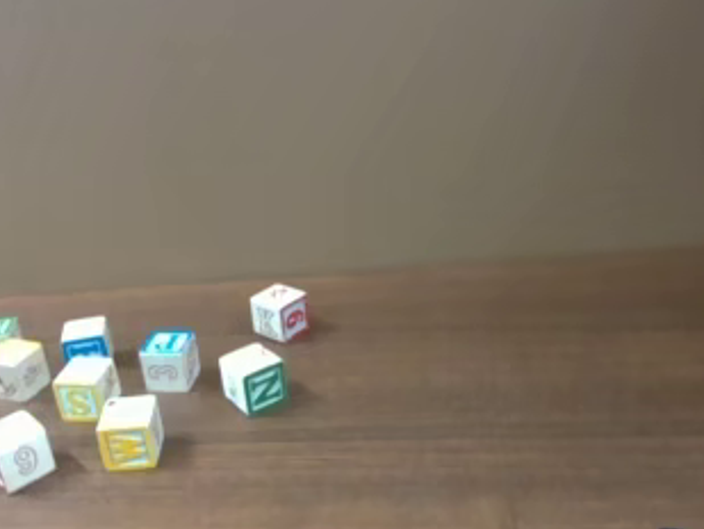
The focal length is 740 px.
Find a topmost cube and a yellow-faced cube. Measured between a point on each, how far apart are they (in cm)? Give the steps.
Topmost cube: pixel (279, 304), depth ≈ 52.6 cm
Yellow-faced cube: pixel (133, 432), depth ≈ 40.8 cm
Difference in the image plane ≈ 10.5 cm
Depth difference = 52.6 − 40.8 = 11.8 cm
Straight-line distance = √(difference in the image plane² + depth difference²) = √(10.5² + 11.8²) = 15.8 cm
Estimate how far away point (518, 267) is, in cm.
60.7
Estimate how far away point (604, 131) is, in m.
0.575
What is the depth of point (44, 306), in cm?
63.8
